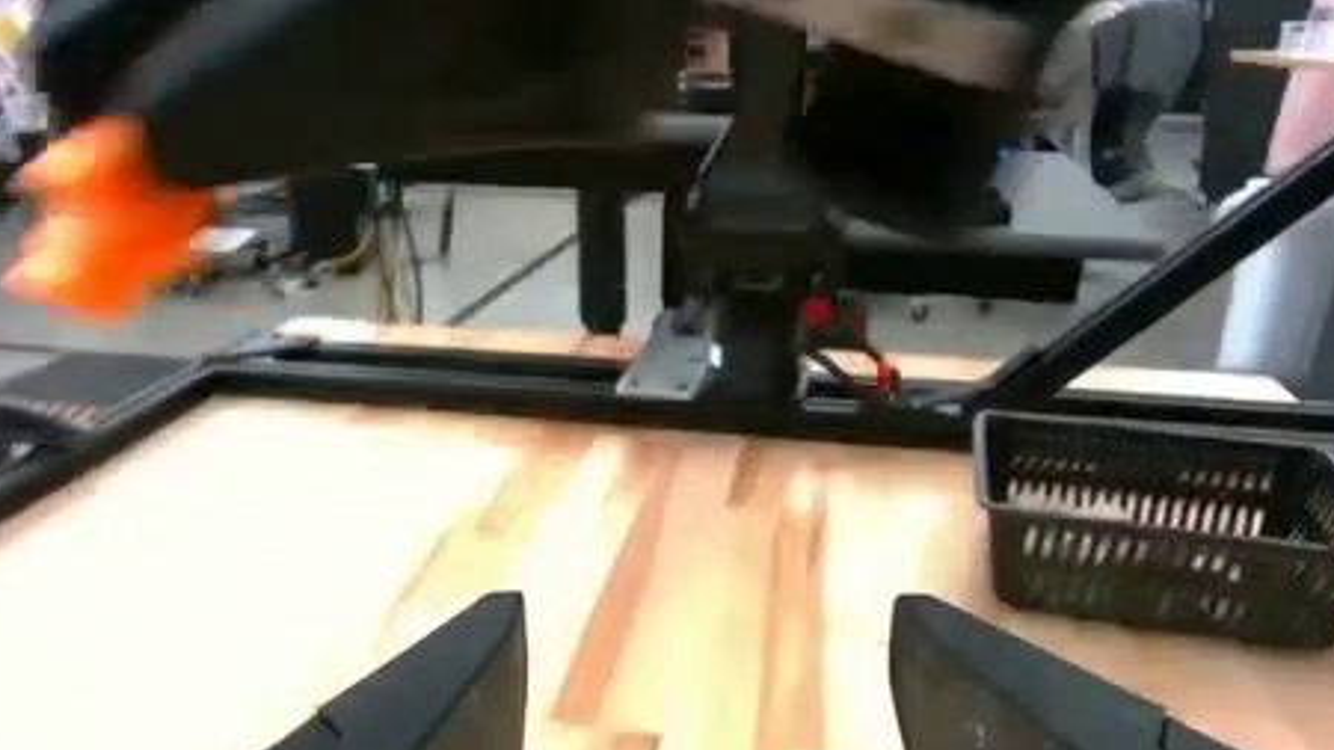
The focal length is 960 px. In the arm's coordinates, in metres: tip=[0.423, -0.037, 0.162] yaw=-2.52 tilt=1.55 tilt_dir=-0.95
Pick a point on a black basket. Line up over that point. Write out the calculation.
Black basket: at (1166, 532)
Spot straight below the gripper: below the picture
Offset right in the picture ≈ 0.201 m
Offset up in the picture ≈ 0.243 m
Picture right, in the arm's axes = (cos(yaw), sin(yaw)) = (cos(-2.52), sin(-2.52)) = (-0.813, -0.582)
Picture up, in the arm's axes = (-sin(yaw), cos(yaw)) = (0.582, -0.813)
Move = offset right * picture right + offset up * picture up = 0.201 * (-0.813, -0.582) + 0.243 * (0.582, -0.813) = (-0.022, -0.315) m
New position = tip + move = (0.423, -0.037) + (-0.022, -0.315) = (0.401, -0.352) m
Distance to move = sqrt((-0.022)^2 + (-0.315)^2) = 0.316 m
Lined up before moving (within 0.02 m)? 0.316 >= 0.02, so no
